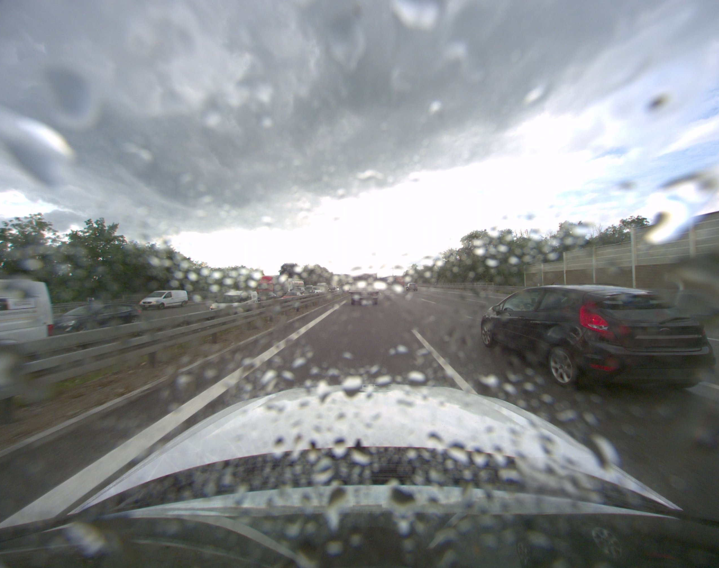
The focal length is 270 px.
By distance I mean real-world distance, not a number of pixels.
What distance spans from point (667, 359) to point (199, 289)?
6637cm

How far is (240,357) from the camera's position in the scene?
5.76 m

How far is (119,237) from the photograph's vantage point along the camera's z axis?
41.0m

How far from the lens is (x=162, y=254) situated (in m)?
46.8

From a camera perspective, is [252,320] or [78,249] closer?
[252,320]

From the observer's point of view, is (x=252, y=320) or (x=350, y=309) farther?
(x=350, y=309)

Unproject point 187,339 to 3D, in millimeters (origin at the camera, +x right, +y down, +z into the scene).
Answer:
(-3492, 1115, 5644)

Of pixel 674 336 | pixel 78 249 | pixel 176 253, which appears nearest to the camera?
pixel 674 336

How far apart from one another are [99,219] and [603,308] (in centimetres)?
5314

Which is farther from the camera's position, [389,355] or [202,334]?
[202,334]

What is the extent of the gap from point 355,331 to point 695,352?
23.3 ft

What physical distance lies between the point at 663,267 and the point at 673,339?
26377mm

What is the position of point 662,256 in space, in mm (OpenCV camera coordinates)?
(22849, -2004, 19940)

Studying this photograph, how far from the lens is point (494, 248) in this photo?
72.1 m

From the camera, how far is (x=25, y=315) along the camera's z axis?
7.56 meters

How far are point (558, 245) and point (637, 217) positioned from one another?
2915 centimetres

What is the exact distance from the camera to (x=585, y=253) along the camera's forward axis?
27.2 metres

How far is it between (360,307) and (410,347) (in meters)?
10.7

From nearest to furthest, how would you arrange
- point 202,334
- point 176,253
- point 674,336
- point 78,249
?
point 674,336
point 202,334
point 78,249
point 176,253

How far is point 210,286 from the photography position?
187 feet

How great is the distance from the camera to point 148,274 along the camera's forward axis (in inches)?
1883

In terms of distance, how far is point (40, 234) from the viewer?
36102 mm

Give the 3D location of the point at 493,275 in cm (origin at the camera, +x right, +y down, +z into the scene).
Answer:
(3346, -210, 6710)
